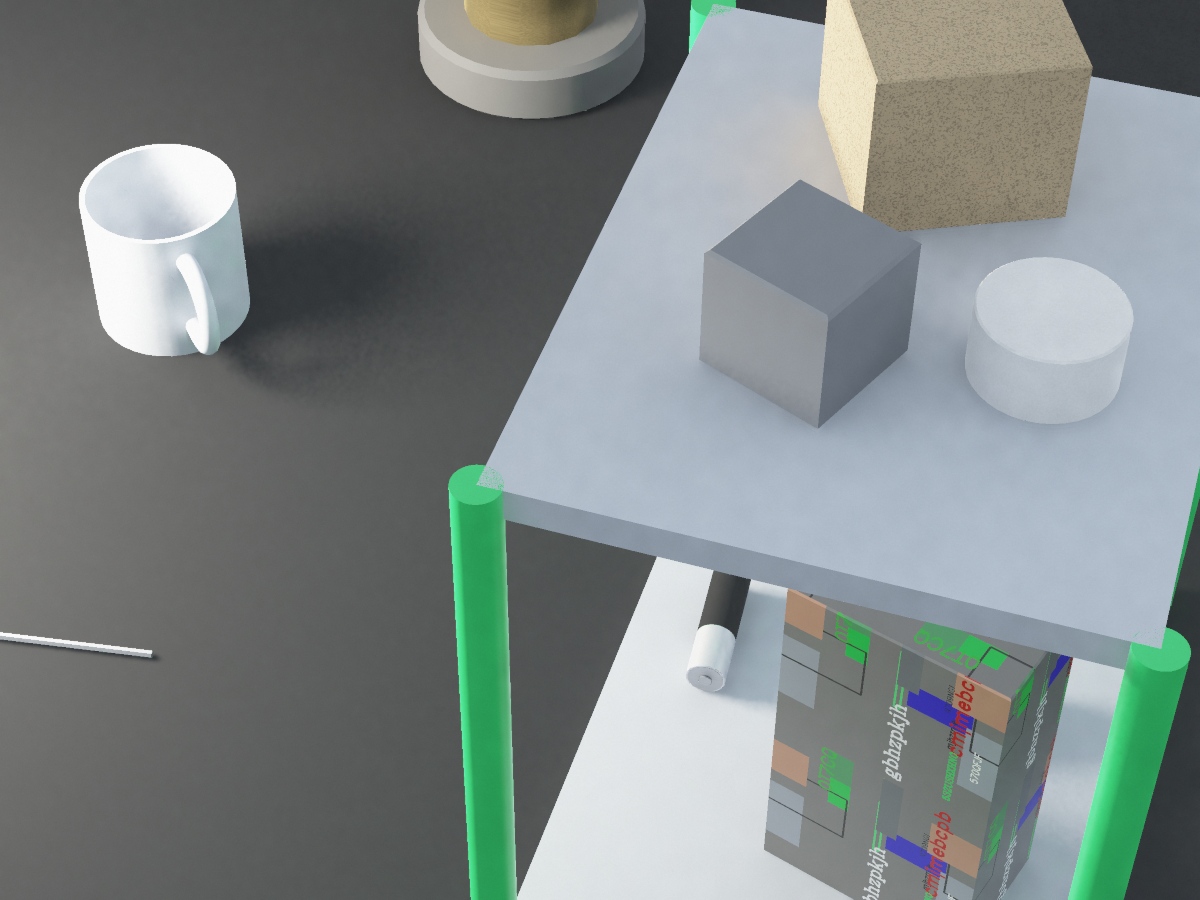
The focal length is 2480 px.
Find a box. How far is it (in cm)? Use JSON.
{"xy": [908, 753], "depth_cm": 96.5}
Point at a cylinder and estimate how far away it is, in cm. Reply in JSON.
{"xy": [1048, 340], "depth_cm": 84.1}
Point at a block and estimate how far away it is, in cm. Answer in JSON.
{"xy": [808, 302], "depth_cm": 82.0}
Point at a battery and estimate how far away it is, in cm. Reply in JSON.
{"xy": [717, 631], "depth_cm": 113.1}
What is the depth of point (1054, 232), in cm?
92.6
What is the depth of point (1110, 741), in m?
0.817
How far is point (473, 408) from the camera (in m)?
1.277
